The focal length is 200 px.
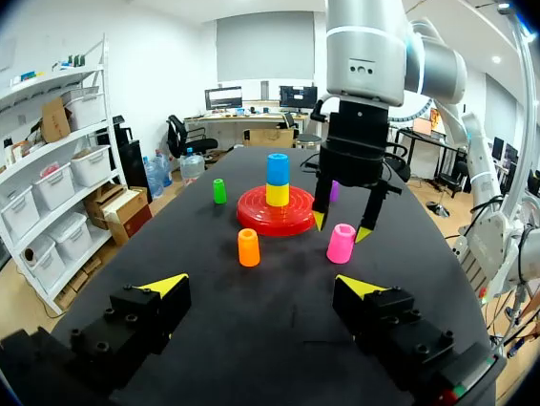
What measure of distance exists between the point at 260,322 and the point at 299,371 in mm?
79

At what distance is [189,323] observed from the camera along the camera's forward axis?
0.678 feet

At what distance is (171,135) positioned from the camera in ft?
7.968

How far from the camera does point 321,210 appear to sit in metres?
0.289

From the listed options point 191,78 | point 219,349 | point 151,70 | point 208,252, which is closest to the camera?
point 219,349

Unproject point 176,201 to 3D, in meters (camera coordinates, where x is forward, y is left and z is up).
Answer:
(0.500, 0.250, 0.006)

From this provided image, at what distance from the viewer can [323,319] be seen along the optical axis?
0.703 ft

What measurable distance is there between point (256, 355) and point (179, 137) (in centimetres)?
278.4

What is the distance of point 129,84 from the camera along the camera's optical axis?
1.640 metres

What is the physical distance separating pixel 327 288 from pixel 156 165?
7.987ft

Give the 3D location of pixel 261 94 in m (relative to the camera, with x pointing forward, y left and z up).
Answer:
(3.233, 0.147, 1.951)

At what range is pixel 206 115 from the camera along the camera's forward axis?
2.921 m

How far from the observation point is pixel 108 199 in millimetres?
1262

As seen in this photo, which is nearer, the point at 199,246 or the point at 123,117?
the point at 199,246

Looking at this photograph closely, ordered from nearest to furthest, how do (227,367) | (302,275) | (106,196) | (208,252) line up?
1. (227,367)
2. (302,275)
3. (208,252)
4. (106,196)

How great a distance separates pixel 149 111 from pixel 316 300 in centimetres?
280.9

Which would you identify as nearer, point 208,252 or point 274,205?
point 208,252

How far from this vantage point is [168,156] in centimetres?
261.5

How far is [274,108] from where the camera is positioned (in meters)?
3.024

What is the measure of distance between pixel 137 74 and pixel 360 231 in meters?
2.806

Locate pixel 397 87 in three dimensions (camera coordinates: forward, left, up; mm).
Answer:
(141, -122, 112)

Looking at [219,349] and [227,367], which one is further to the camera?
[219,349]

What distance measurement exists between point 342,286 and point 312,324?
0.151 m
